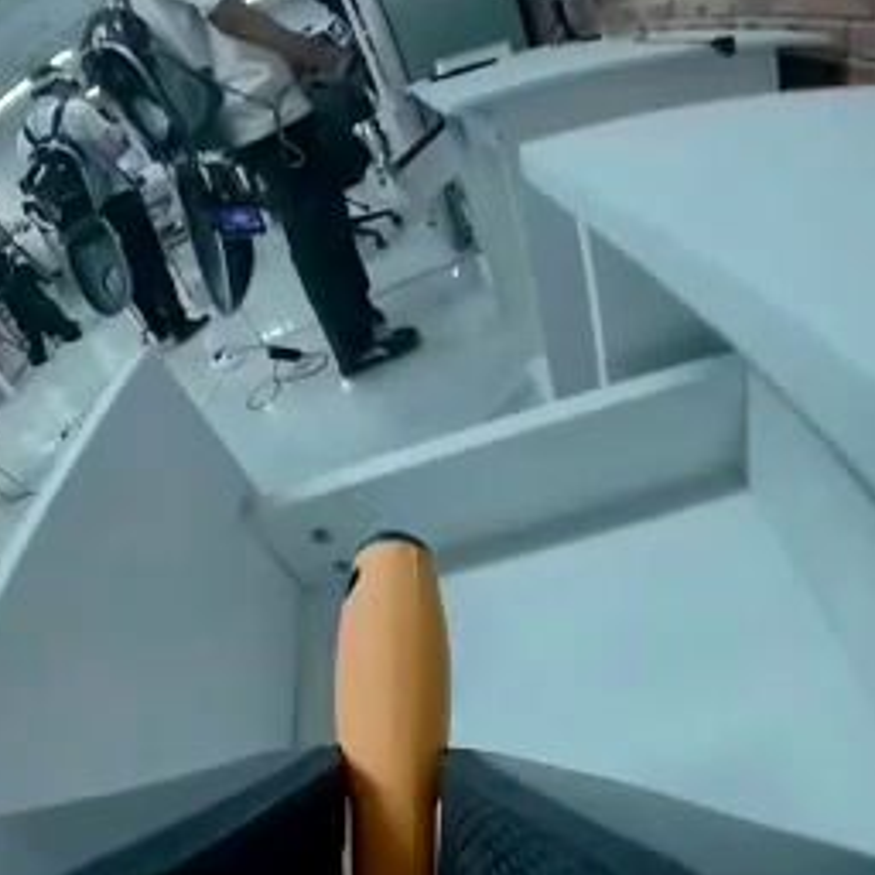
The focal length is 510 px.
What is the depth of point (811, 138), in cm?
12.2
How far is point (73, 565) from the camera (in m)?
0.17
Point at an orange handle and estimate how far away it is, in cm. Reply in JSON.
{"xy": [391, 661], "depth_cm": 11.8}
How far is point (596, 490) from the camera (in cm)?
28.2
